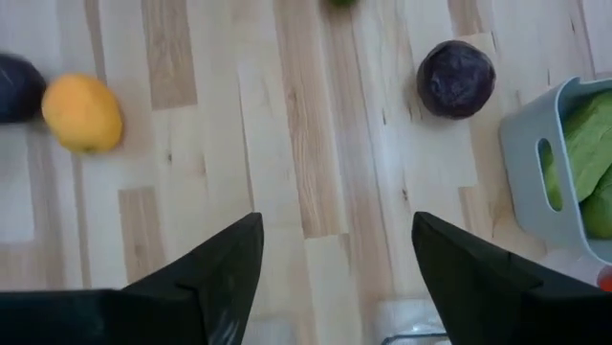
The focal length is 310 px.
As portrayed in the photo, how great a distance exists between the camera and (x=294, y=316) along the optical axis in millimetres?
294

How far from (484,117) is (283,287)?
10.05 inches

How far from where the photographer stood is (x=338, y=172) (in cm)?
30.3

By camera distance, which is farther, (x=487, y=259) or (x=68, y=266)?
(x=68, y=266)

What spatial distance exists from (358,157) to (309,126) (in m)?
0.057

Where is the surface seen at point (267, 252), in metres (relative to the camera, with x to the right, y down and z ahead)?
(-0.043, 0.075, 0.299)

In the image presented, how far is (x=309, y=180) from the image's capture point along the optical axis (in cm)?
30.3

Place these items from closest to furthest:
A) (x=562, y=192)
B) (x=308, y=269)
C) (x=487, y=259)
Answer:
(x=487, y=259)
(x=562, y=192)
(x=308, y=269)

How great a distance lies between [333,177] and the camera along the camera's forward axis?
0.302 meters

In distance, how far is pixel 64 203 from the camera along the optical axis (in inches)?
12.01

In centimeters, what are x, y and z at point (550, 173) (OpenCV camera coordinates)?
(19.1, 0.0, 24.7)

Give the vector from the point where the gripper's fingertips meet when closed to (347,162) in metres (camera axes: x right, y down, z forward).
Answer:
(0.025, -0.030, 0.194)

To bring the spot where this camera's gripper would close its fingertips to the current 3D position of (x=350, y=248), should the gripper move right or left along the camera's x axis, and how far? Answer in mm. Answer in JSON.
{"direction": "right", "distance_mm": 27}

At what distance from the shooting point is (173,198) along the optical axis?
11.96 inches

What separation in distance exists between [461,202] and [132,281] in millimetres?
327

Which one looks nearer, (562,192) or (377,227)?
(562,192)

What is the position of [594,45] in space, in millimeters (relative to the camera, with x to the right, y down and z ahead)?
(280, -127, 306)

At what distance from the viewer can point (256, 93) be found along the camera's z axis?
30.9cm

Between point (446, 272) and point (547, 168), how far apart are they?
8.91 inches

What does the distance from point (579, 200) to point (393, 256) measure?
0.161 metres

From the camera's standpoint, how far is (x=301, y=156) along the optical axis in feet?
0.999

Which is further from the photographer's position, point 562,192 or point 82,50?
point 82,50

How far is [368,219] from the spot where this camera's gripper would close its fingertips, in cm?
19.7

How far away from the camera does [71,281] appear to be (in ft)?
0.985

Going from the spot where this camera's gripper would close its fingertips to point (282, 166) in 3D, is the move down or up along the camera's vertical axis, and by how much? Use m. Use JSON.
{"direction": "up", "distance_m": 0.026}

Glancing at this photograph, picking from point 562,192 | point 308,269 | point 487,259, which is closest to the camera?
point 487,259

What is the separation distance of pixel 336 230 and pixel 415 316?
109 millimetres
